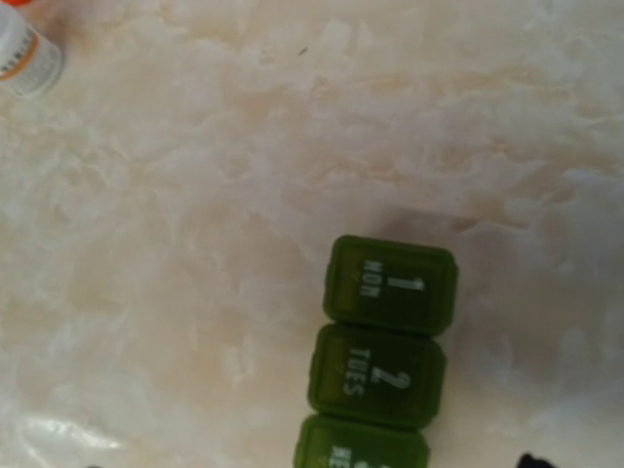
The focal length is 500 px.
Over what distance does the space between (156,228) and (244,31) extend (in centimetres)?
9.6

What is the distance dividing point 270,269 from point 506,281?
88 millimetres

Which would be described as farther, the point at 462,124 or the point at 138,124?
the point at 138,124

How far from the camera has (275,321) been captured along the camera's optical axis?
0.185m

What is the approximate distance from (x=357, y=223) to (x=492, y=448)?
97mm

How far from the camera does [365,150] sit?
7.61 inches

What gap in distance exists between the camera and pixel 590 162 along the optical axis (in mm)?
178

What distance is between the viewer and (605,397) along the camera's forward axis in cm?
16.0

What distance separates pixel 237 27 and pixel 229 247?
101 mm

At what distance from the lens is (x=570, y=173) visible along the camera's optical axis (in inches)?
7.04

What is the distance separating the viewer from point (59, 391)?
0.192 meters

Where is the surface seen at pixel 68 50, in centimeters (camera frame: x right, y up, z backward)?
(-12.1, 9.3, -22.9)

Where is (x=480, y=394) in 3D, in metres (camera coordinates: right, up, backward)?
(0.062, -0.057, -0.168)

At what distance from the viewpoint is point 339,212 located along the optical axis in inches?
7.47

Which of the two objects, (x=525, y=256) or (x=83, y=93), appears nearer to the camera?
(x=525, y=256)

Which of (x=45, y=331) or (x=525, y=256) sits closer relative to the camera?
(x=525, y=256)

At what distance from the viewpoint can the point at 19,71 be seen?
214 millimetres

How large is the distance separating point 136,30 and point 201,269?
0.124 metres

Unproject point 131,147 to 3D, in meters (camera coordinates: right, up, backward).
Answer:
(-0.077, 0.038, -0.210)

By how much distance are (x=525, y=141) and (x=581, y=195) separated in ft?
0.099

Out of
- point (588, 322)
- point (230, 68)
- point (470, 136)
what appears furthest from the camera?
point (230, 68)

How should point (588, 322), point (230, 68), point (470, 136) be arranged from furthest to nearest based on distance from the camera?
point (230, 68)
point (470, 136)
point (588, 322)

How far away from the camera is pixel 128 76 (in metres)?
0.219
